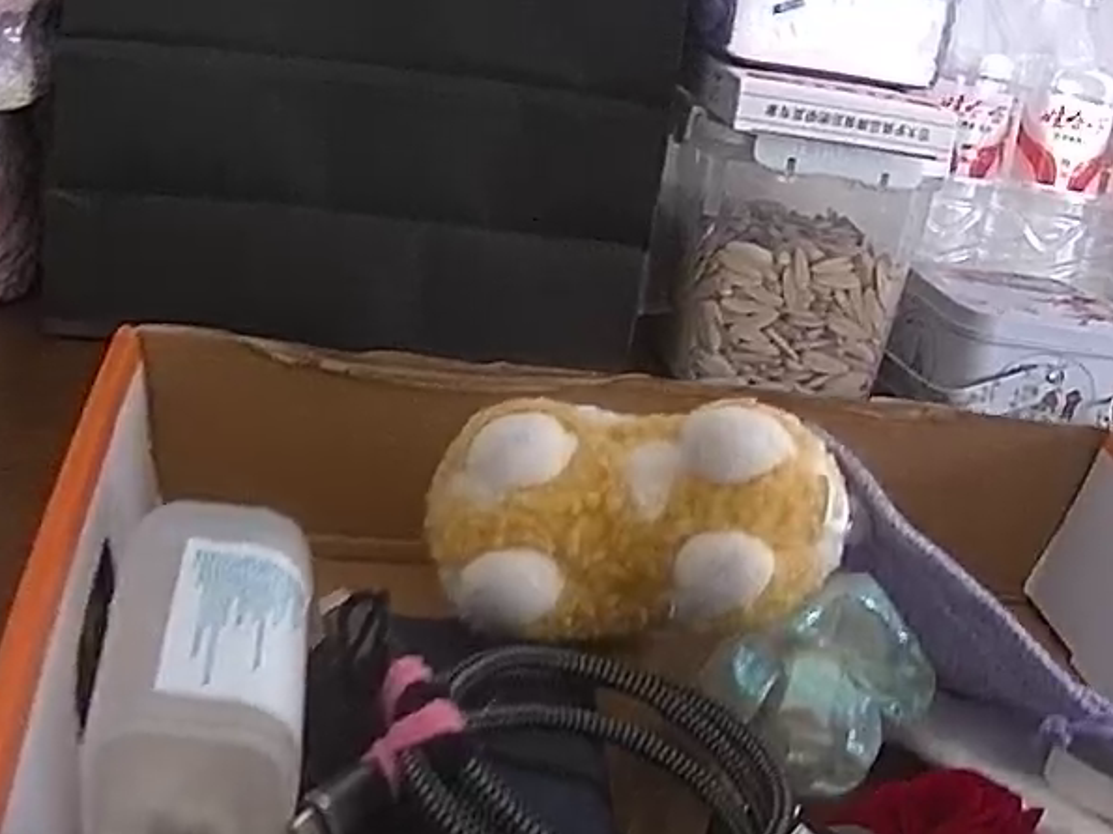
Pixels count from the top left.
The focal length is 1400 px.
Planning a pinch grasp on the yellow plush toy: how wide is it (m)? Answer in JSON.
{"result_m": 0.052}
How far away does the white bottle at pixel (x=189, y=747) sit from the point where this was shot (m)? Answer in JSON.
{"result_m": 0.249}
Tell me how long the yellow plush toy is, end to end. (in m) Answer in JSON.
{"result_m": 0.101}
